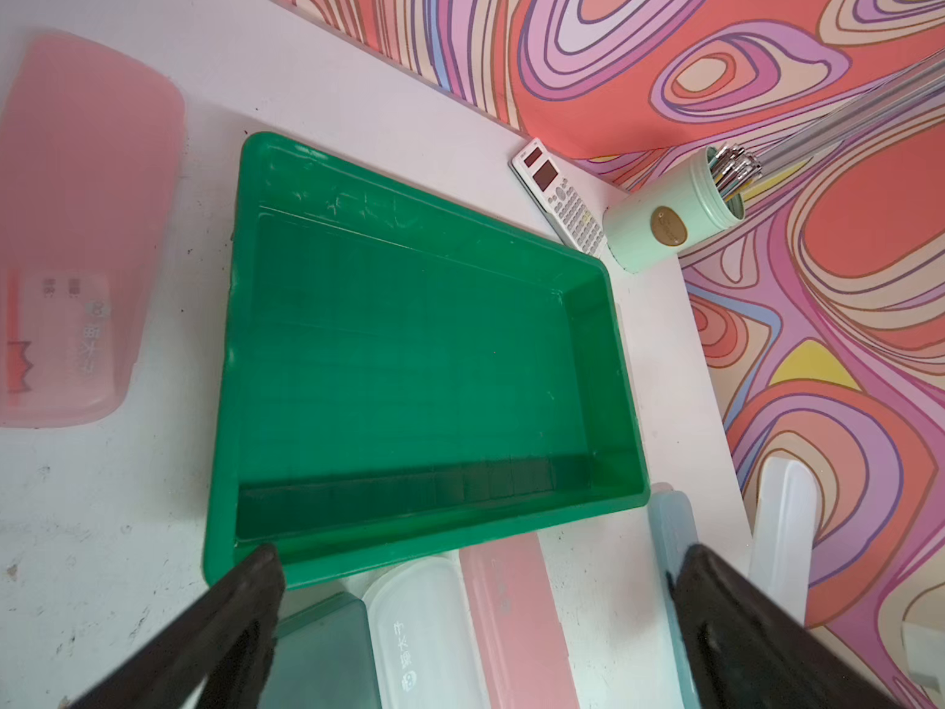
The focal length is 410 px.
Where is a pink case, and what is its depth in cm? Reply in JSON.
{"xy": [49, 230], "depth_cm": 21.7}
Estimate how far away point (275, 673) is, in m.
0.22
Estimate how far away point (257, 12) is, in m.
0.35
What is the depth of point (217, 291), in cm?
27.0
